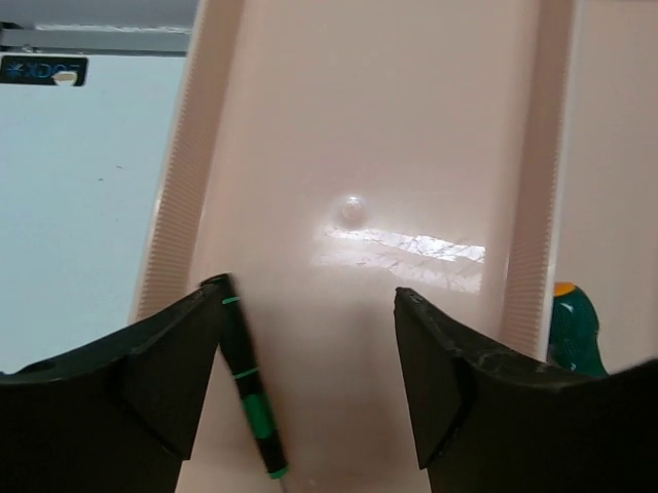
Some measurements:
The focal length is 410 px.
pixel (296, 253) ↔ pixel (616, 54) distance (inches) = 9.5
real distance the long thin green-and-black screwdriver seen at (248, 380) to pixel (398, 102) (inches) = 6.3
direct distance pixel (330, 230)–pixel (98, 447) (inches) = 5.9
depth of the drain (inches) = not in frame
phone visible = N
